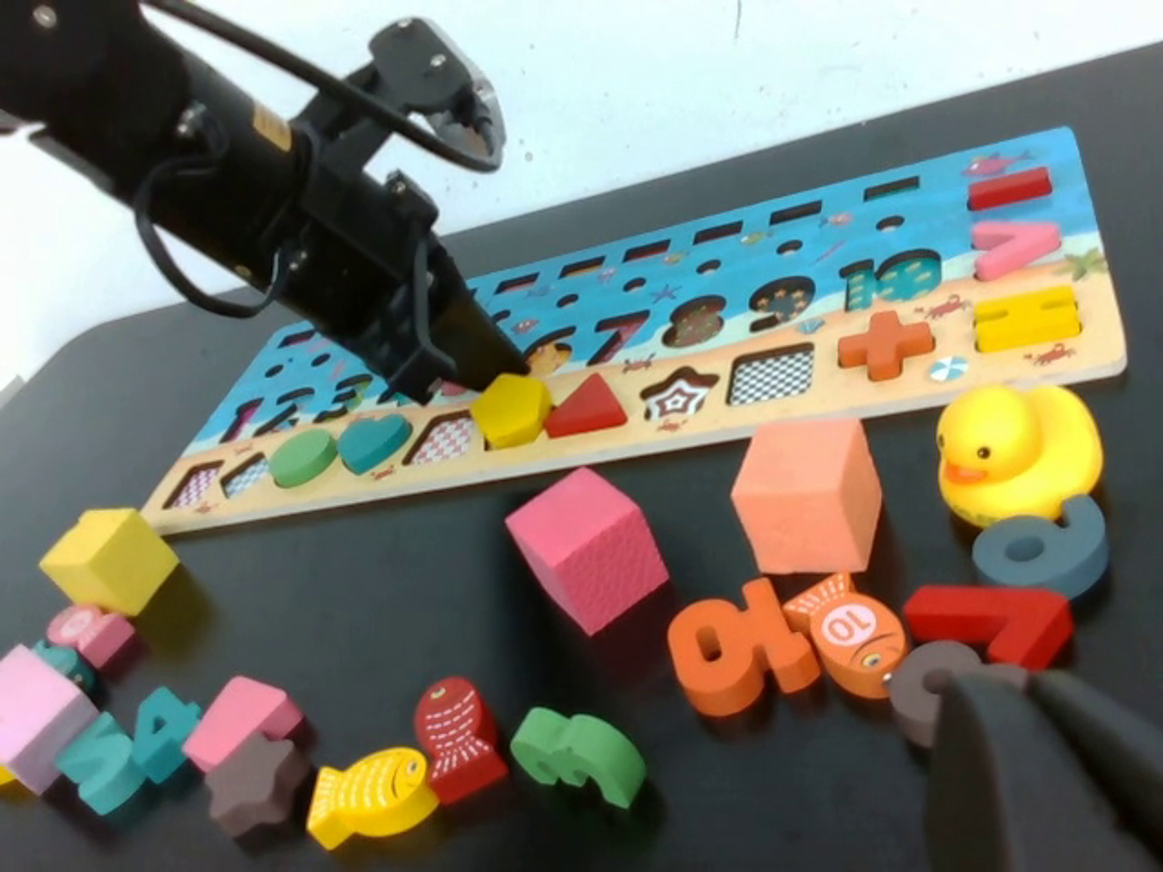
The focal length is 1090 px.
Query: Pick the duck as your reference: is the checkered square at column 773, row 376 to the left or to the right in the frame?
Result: Left
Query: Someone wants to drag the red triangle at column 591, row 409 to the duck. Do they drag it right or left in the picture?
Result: Right
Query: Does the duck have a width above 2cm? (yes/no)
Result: Yes
